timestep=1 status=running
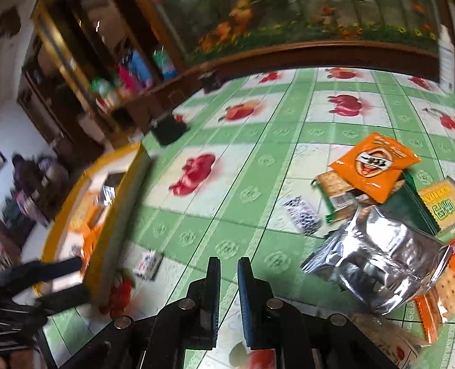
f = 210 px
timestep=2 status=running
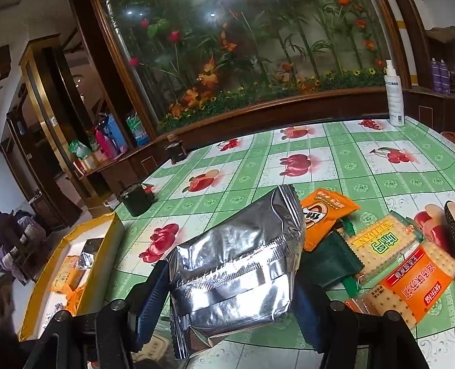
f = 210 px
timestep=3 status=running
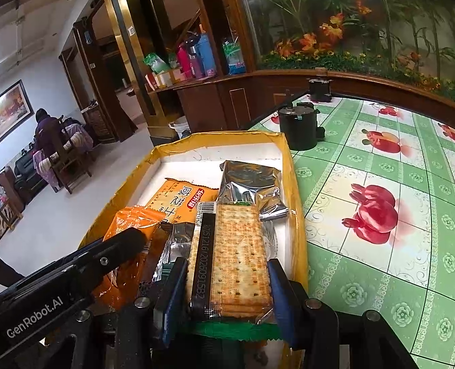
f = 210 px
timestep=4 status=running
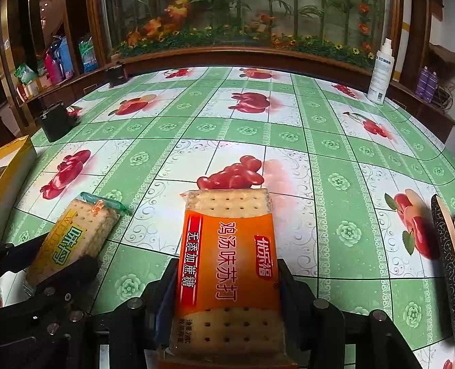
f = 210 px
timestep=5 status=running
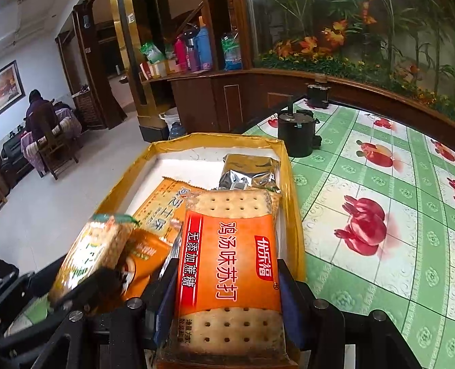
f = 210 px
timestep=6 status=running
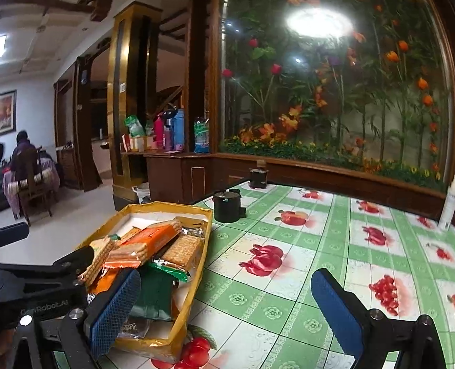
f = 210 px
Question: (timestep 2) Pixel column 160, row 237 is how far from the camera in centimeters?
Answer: 32.9 cm

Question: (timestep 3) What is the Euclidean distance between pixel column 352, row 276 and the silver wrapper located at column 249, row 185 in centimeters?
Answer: 12.3 cm

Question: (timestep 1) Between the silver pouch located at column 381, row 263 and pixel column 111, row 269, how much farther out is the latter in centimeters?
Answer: 10.8 cm

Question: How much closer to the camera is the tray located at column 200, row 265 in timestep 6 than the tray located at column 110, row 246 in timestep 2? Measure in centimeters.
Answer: 8.1 cm

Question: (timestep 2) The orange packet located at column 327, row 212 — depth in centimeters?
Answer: 19.8 cm

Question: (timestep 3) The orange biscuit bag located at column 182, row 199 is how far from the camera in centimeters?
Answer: 21.2 cm

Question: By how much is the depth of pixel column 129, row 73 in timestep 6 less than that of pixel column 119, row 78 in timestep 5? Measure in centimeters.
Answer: 159.1 cm

